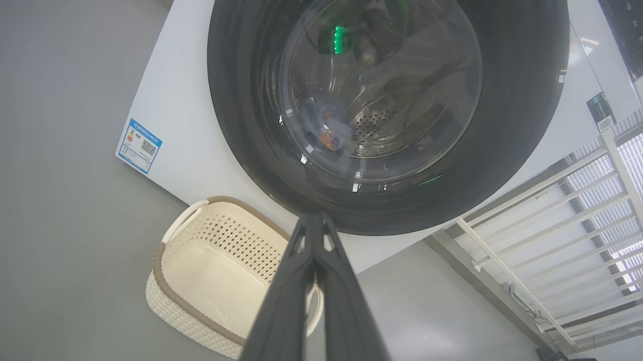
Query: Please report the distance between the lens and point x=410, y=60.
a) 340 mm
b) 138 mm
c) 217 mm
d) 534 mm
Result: a
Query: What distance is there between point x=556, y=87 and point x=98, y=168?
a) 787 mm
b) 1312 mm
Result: a
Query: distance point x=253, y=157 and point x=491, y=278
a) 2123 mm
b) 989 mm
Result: a
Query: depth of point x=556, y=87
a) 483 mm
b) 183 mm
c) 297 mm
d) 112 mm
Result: c
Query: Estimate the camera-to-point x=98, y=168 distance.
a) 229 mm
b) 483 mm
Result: b
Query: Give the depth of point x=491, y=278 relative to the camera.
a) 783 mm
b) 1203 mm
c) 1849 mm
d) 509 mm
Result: c
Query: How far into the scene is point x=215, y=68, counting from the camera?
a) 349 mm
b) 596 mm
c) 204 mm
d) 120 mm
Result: a
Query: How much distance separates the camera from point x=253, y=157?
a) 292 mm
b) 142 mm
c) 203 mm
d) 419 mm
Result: d
